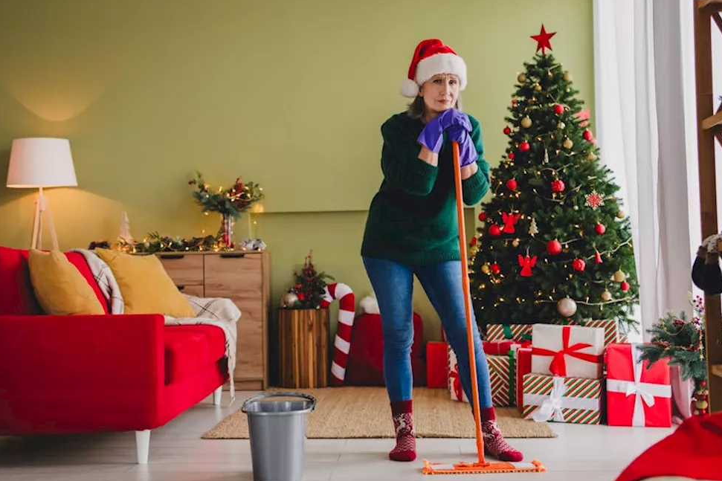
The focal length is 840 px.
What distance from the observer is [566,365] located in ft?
12.9

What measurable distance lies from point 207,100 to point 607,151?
265 cm

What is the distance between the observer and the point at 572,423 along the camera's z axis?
3.85m

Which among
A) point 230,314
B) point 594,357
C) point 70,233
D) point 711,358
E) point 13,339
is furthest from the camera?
point 70,233

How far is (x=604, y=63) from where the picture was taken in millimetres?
5355

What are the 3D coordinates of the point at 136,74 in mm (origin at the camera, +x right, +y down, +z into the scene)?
(-1554, -1147, 5756)

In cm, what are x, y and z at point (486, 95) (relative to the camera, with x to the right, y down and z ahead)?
(83, -96, 561)

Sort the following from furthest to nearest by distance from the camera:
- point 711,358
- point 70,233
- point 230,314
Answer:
point 70,233 → point 230,314 → point 711,358

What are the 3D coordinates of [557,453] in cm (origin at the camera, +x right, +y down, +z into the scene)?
(73, 80, 317)

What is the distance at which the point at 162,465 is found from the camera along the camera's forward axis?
3069 mm

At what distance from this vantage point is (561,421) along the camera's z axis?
152 inches

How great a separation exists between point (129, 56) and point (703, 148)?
14.0 feet

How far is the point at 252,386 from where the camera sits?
16.9ft

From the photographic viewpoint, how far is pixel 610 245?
14.1ft

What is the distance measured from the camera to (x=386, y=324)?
3.04 m

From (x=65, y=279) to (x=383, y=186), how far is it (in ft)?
4.42

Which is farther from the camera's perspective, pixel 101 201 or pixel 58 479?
pixel 101 201

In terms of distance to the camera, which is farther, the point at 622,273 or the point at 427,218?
the point at 622,273

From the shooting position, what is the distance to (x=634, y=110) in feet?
15.2

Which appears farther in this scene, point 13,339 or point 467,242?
point 467,242

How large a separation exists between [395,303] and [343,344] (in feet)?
7.65

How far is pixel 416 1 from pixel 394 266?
3196 mm

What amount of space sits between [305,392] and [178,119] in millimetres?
2080
